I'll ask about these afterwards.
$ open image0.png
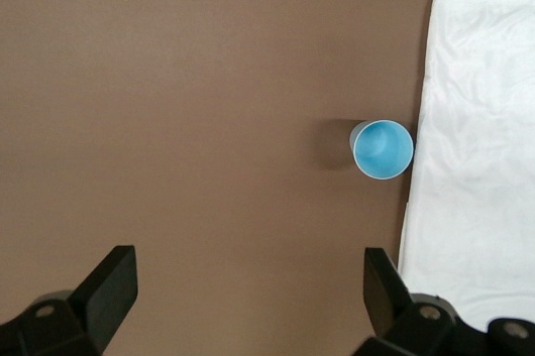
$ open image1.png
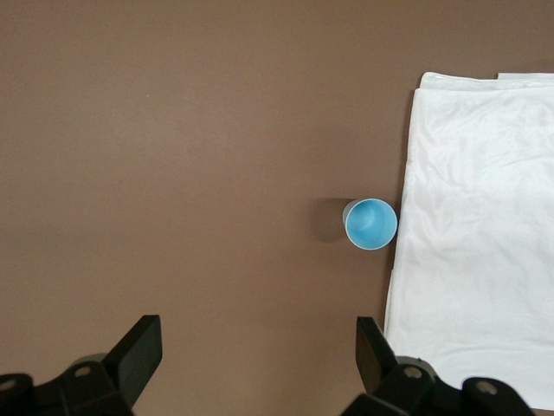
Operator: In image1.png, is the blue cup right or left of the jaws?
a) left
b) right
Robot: b
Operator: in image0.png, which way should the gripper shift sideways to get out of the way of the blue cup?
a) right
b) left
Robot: b
